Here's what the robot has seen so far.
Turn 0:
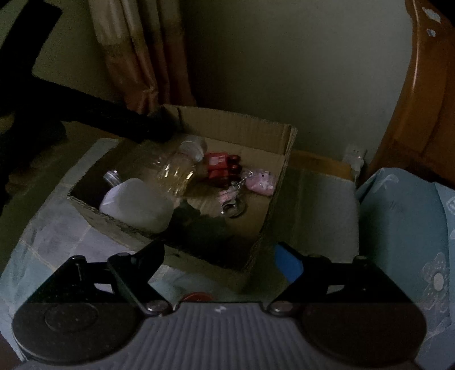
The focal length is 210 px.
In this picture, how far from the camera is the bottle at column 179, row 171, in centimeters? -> about 29.3 cm
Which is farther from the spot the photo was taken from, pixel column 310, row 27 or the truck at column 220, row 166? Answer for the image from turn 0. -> pixel column 310, row 27
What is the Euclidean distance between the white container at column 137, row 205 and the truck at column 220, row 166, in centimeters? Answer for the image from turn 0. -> about 13.9 cm
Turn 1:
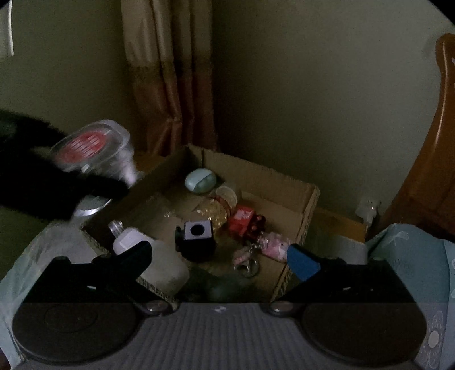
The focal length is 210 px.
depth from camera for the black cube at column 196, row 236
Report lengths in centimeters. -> about 24.7 cm
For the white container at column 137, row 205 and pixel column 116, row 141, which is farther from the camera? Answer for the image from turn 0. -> pixel column 116, row 141
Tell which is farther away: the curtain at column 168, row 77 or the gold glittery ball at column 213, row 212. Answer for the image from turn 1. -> the curtain
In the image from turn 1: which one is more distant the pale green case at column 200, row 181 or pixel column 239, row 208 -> the pale green case at column 200, row 181
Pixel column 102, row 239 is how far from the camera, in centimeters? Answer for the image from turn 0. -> about 27.5 cm
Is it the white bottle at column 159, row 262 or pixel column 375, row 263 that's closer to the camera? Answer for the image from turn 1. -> pixel column 375, row 263
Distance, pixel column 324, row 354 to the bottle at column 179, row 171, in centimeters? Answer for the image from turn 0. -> about 28.0 cm
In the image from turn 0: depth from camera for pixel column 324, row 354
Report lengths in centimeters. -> about 3.3 cm
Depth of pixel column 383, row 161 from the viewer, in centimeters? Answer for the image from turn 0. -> about 50.4 cm
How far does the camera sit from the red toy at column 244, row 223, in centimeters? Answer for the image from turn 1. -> about 29.2 cm
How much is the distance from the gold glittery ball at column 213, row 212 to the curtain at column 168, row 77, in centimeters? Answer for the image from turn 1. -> about 40.1 cm
